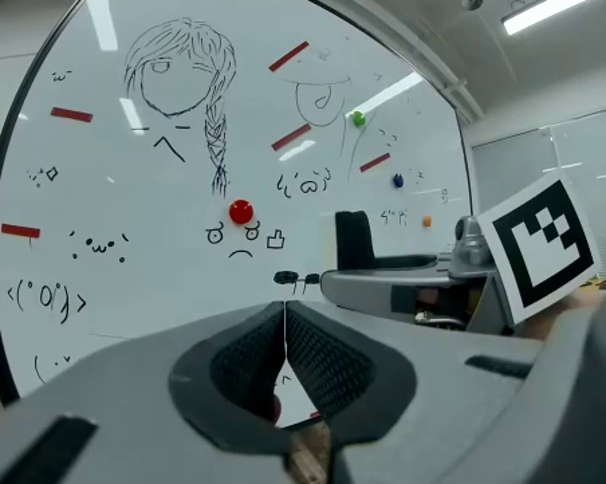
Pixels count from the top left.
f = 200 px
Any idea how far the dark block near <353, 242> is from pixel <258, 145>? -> About 0.177 m.
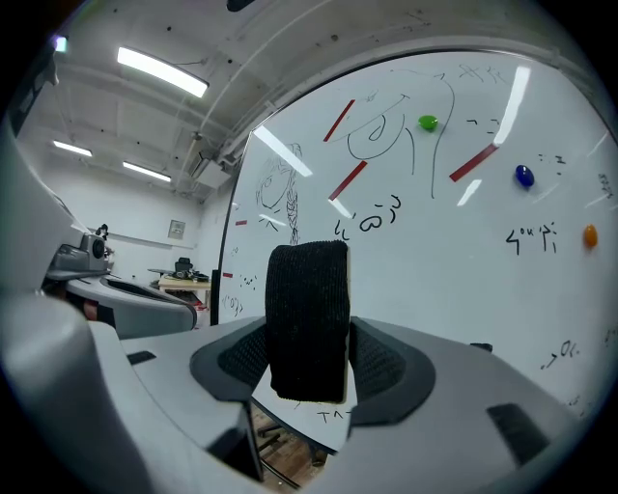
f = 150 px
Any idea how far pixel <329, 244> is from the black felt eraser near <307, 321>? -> About 0.054 m.
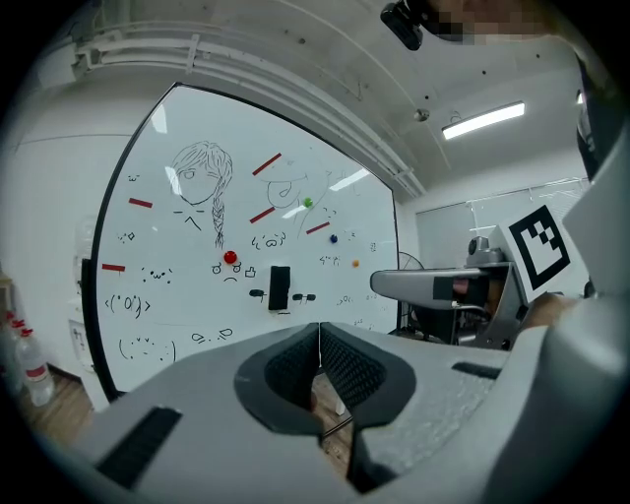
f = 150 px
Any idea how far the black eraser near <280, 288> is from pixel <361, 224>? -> About 0.443 m.
